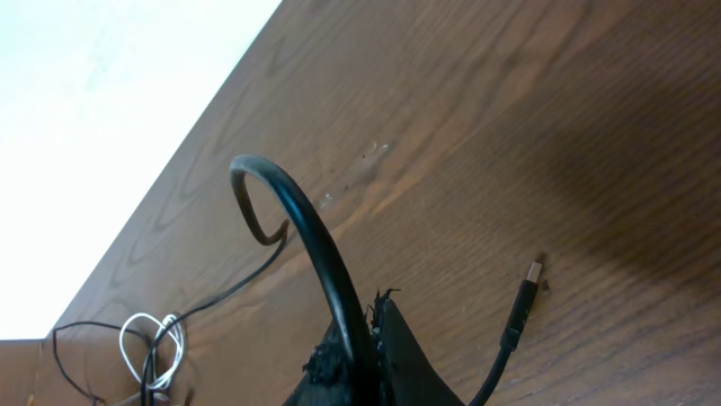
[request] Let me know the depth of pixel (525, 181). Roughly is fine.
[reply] 21 cm or so.
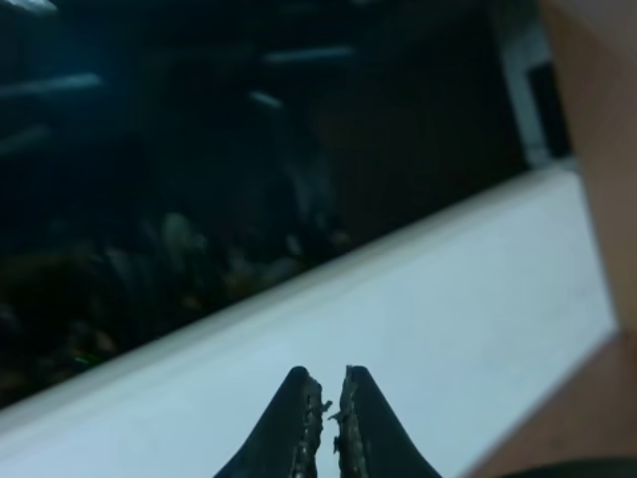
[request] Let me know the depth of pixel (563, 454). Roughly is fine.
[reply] 63 cm or so.
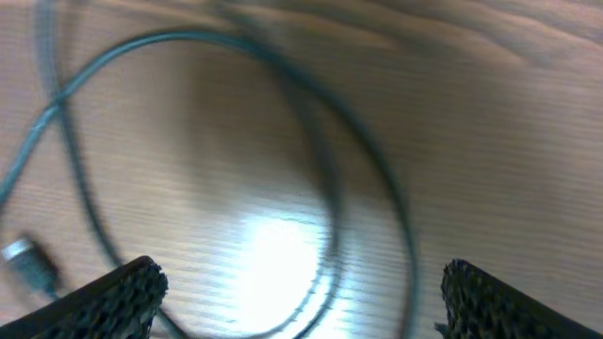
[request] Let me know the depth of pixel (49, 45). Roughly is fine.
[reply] 15 cm or so.
